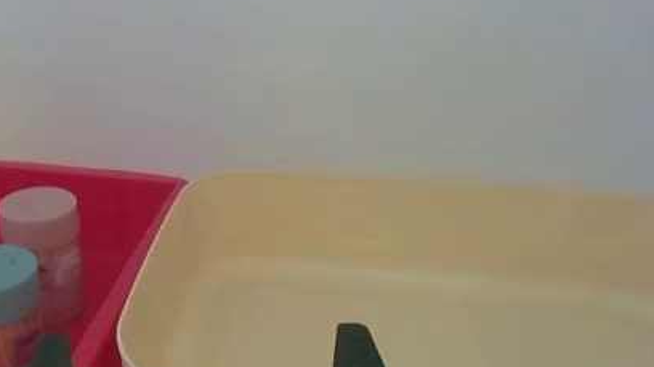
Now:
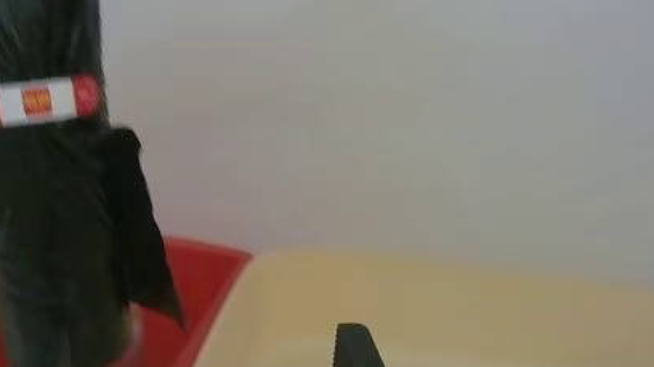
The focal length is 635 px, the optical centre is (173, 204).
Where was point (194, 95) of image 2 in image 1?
[119, 22]
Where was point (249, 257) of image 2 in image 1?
[183, 182]
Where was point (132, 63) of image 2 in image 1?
out of view
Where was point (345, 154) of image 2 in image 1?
[273, 76]
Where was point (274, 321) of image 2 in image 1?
[211, 244]
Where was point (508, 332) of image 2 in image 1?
[434, 239]
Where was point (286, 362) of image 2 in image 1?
[224, 284]
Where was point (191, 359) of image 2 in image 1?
[130, 277]
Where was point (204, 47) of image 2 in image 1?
out of view
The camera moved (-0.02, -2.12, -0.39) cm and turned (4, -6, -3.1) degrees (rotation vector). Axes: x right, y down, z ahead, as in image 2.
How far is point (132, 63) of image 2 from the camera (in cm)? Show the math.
In image 1: out of view, so can't triangulate
Depth ~ 53.1 cm
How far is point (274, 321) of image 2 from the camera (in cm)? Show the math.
In image 1: (211, 244)
Lens distortion: small
With the camera's turn undone = (211, 244) rotated by (-4, 6, 3.1) degrees = (275, 293)
Disparity in y = 293 - 321 = -28 px
Pixels from centre = 293 - 204 = 89 px
Depth = (focal length * move down - pixels from centre * move ahead) / disparity = (635 * (-2.12) - 89 * (-0.39)) / (-28) = (-1346.2 - (-34.71)) / (-28) = -1311.49 / (-28) = 46.8 cm
